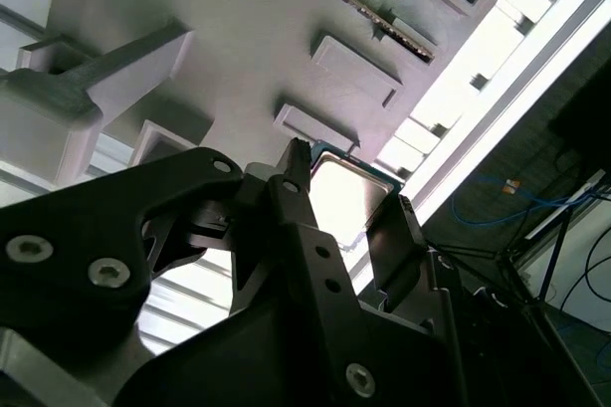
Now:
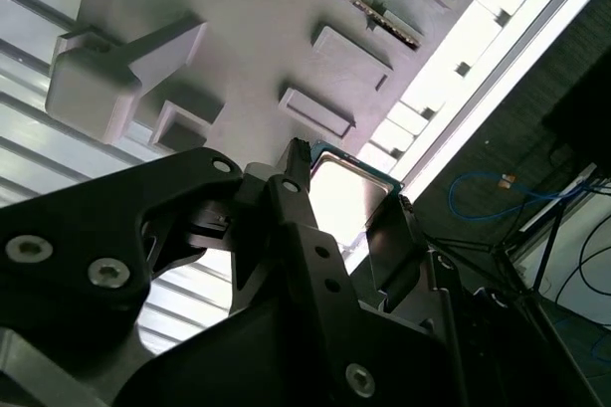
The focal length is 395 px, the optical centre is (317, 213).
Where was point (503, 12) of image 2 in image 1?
[525, 19]
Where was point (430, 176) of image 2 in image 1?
[441, 198]
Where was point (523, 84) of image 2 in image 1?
hidden
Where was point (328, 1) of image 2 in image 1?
[330, 7]
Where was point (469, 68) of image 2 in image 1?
[486, 80]
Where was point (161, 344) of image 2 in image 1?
hidden
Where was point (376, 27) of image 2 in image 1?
[384, 36]
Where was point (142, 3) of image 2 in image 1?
[120, 9]
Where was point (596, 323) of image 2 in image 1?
[602, 331]
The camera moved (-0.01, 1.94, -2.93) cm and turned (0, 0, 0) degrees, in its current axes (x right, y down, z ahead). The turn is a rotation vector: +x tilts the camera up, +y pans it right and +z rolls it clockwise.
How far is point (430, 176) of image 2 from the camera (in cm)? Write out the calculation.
Same point in image 1: (441, 198)
Lens distortion: small
Without the rotation = (441, 198) rotated by (0, 0, 0) degrees = (441, 198)
Disparity in y = 198 - 176 = 22 px
Pixels from centre = 198 - 213 = -15 px
Depth = (focal length * move down - pixels from centre * move ahead) / disparity = (395 * 1.94 - (-15) * (-2.93)) / 22 = (766.3 - 43.95) / 22 = 722.35 / 22 = 32.8 cm
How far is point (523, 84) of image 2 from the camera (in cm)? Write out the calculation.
Same point in image 1: hidden, so can't triangulate
Depth by eye ~ 112.1 cm
